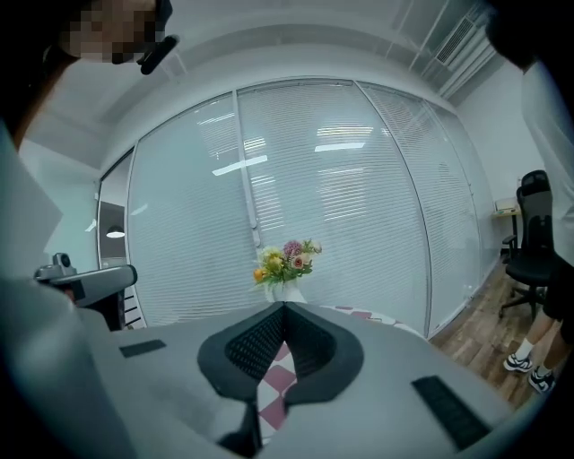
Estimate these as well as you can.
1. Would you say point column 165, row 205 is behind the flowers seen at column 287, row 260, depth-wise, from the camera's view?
Yes
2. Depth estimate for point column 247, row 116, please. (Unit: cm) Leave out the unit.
73.9
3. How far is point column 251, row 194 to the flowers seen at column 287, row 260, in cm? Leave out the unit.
43.9
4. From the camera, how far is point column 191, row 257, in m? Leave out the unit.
0.689
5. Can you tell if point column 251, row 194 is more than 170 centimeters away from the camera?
No
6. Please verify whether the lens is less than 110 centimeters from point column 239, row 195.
Yes
